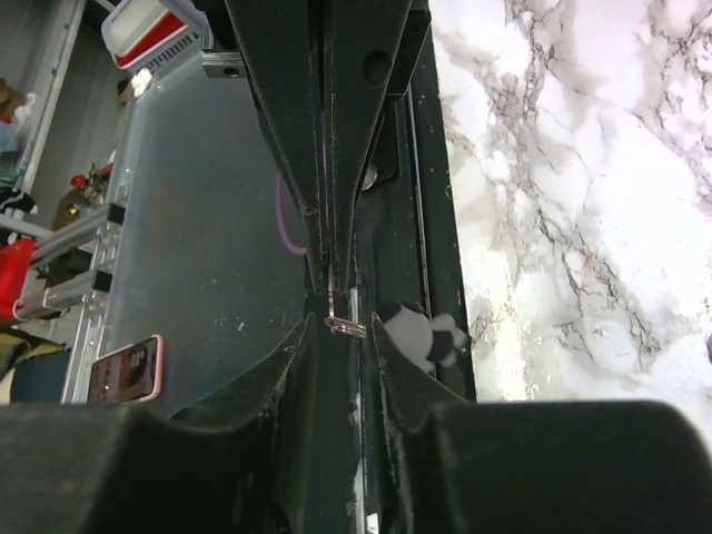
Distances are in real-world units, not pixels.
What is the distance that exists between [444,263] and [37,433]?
345 mm

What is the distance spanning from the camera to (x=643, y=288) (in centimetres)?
27.7

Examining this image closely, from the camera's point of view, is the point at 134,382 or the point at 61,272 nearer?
the point at 134,382

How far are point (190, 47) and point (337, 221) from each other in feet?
2.575

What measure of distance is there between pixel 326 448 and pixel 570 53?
38.6 centimetres

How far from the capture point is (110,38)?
1.809 m

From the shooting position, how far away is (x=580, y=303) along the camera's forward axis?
29.5 centimetres

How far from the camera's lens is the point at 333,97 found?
120 millimetres

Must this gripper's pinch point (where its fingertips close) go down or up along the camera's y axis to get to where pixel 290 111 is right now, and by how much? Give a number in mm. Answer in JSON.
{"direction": "up", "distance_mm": 63}

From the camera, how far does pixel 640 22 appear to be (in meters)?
0.331

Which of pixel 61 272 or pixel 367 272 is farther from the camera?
pixel 61 272

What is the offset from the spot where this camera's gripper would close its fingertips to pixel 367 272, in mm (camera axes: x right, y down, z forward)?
(14, -17, 253)

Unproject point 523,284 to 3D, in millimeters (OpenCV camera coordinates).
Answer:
(121, 11, 320)

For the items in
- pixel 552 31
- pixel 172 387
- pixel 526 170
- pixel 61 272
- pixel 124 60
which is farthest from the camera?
pixel 124 60

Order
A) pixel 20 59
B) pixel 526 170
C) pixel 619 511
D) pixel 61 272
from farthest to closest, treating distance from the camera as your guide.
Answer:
pixel 20 59 → pixel 61 272 → pixel 526 170 → pixel 619 511

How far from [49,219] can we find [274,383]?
8.046 feet

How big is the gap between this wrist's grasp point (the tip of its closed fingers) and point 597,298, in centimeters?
21.8

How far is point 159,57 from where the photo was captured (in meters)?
1.789

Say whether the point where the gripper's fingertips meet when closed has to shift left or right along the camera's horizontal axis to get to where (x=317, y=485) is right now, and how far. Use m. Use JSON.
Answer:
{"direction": "left", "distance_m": 0.028}

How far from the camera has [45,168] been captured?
6.907 feet

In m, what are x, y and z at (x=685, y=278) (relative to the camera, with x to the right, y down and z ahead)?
(0.201, 0.006, 0.266)

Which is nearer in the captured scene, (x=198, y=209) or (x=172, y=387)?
(x=172, y=387)

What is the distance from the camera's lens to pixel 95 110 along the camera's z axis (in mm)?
2456

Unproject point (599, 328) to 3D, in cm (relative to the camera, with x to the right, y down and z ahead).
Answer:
(15.7, 3.9, 28.4)

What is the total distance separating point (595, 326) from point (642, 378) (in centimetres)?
4.0

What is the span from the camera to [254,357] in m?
0.445

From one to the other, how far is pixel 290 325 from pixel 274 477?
0.355 meters
